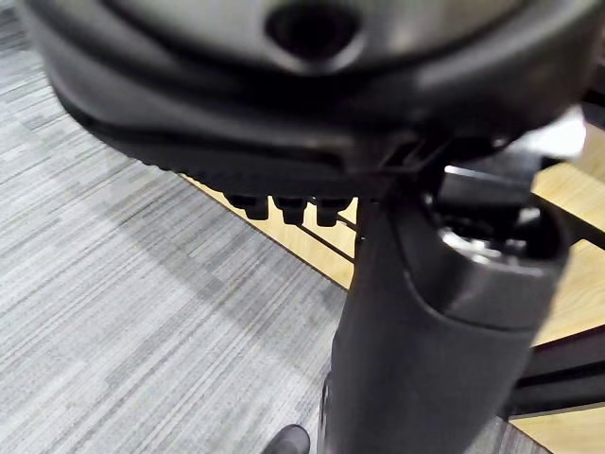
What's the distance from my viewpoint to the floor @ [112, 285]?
About 25.4 in.
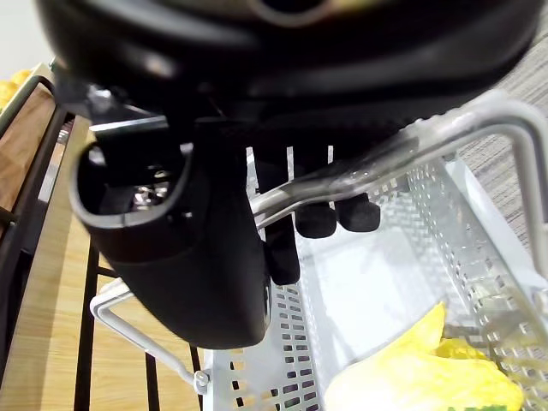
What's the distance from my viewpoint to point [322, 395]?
About 12.8 in.
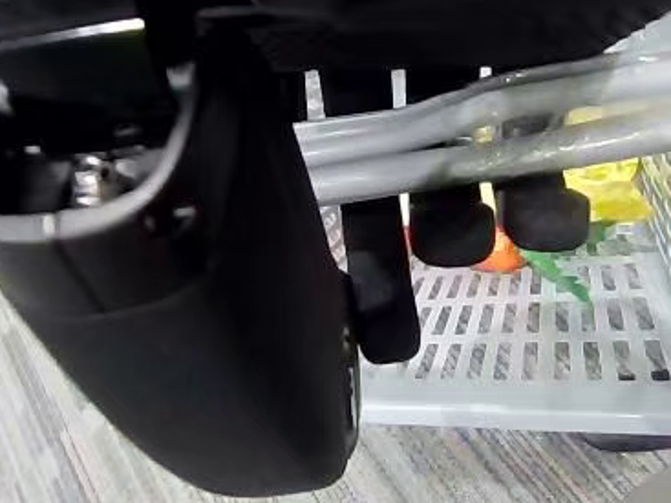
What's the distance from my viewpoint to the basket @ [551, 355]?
About 11.4 in.
